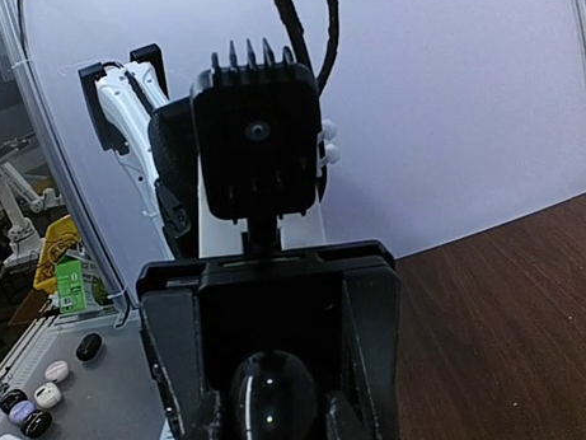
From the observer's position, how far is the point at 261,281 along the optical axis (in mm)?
149

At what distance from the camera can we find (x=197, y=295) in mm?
145

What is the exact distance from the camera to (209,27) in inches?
24.64

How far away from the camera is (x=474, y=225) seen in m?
0.779

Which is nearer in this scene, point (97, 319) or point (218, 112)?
point (218, 112)

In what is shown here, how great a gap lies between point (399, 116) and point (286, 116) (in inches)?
24.33

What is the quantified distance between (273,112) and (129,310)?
2.583 ft

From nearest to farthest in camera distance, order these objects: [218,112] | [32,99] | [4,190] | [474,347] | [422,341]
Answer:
[218,112]
[474,347]
[422,341]
[32,99]
[4,190]

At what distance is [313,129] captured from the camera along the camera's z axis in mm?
128

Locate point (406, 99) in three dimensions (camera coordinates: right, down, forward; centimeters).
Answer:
(19.1, -19.7, 68.5)

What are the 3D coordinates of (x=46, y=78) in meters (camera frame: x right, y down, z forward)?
(-0.433, -0.244, 0.642)

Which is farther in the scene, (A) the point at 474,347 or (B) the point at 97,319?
(B) the point at 97,319

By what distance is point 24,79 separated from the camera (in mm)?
631

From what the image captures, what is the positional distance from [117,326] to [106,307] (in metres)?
0.105

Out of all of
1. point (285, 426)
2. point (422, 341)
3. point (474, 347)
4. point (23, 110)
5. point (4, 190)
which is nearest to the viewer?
point (285, 426)

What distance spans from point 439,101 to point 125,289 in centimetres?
68.5

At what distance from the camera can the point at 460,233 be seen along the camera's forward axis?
78.4cm

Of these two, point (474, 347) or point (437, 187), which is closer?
point (474, 347)

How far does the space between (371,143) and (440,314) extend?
0.306 meters

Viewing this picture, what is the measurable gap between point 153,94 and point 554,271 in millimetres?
578

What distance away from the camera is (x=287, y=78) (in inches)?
4.54

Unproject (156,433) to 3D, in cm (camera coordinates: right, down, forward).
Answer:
(-17.2, 28.1, 49.9)

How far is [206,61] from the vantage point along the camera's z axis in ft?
2.118
